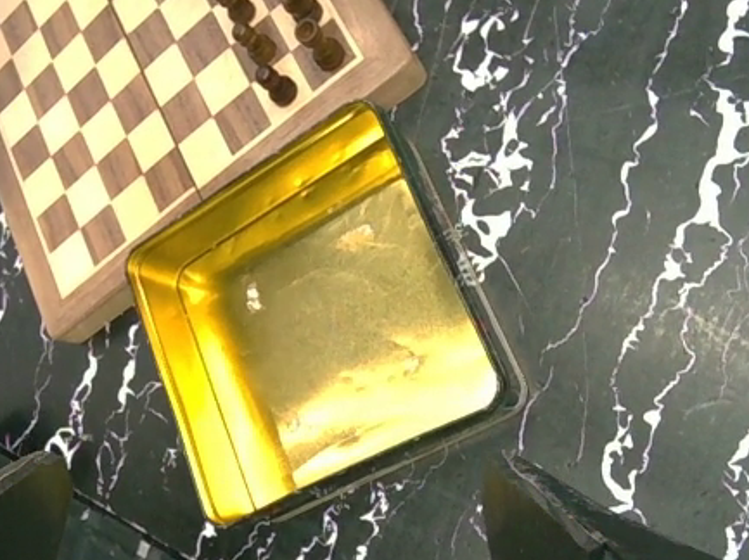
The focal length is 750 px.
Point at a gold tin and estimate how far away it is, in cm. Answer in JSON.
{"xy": [326, 343], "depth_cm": 42.6}
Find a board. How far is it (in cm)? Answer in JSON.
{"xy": [121, 114], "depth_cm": 47.8}
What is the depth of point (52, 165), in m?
0.506
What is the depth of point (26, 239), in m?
0.512
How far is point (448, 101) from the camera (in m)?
0.405
